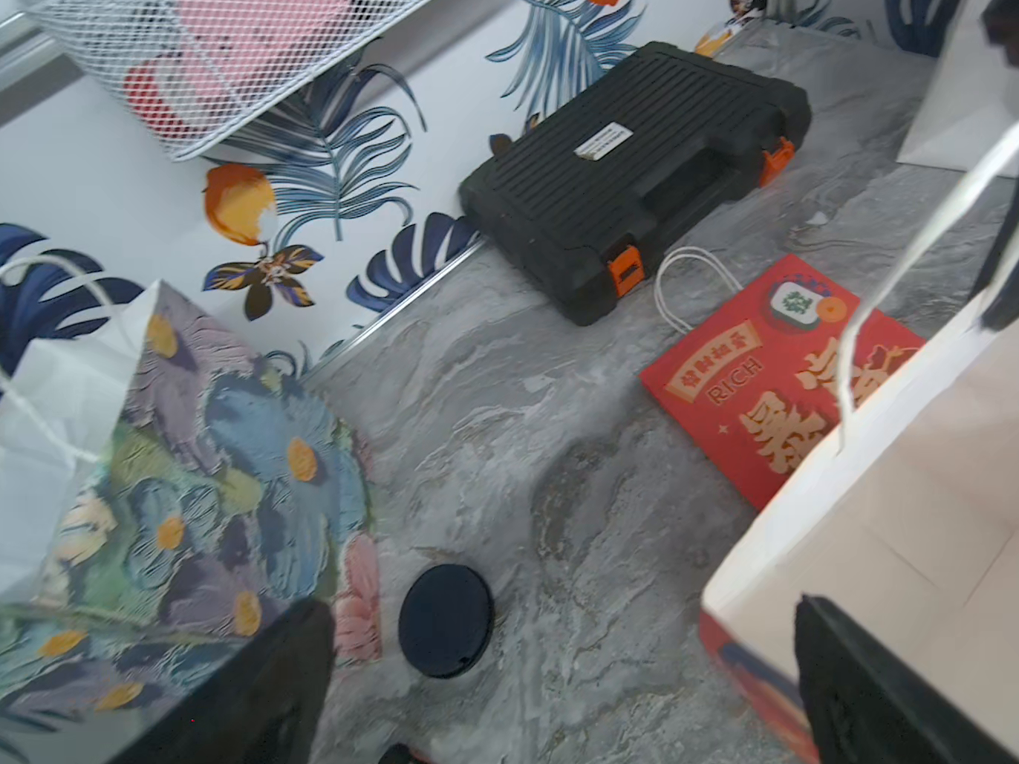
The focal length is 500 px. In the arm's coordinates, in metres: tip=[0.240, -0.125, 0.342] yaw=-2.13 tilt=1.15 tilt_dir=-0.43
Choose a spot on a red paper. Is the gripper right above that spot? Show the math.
Red paper: at (740, 380)
Going straight down, the gripper lands at: (696, 723)
Gap right in the picture ~ 0.082 m
Gap up in the picture ~ 0.245 m
Picture right, in the arm's axes = (cos(yaw), sin(yaw)) = (cos(-2.13), sin(-2.13)) = (-0.531, -0.848)
Picture up, in the arm's axes = (-sin(yaw), cos(yaw)) = (0.848, -0.531)
Move = gap right * picture right + gap up * picture up = 0.082 * (-0.531, -0.848) + 0.245 * (0.848, -0.531) = (0.164, -0.200) m
New position = tip + move = (0.240, -0.125) + (0.164, -0.200) = (0.404, -0.325) m
Length of the move = sqrt(0.164**2 + (-0.200)**2) = 0.259 m
Lined up (within 0.02 m)? 0.259 >= 0.02, so no
